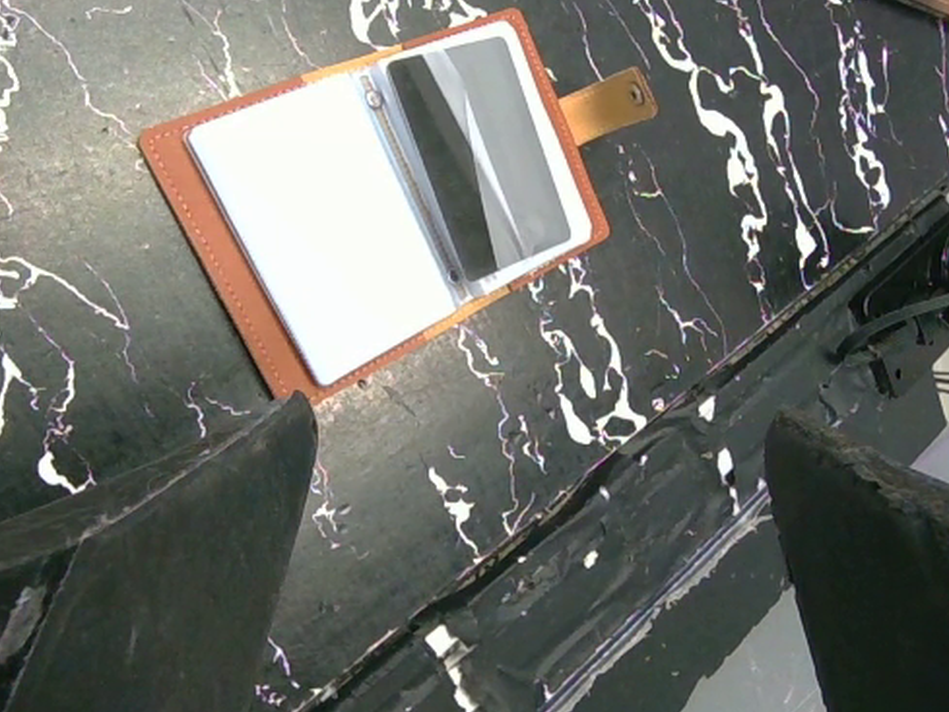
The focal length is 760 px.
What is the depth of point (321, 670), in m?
0.267
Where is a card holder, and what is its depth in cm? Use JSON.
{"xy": [618, 101], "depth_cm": 31.7}
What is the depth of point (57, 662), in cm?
7.2
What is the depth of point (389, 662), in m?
0.285
